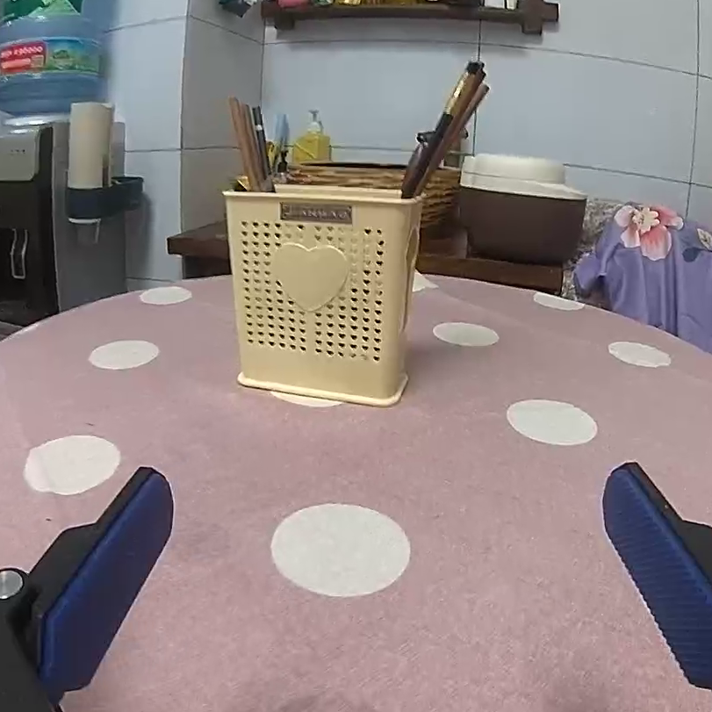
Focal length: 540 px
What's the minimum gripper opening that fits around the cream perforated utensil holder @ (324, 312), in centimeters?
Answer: 13.6 cm
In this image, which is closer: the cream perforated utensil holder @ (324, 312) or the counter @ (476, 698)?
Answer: the counter
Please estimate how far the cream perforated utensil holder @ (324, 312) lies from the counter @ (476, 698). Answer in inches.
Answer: 11.1 in
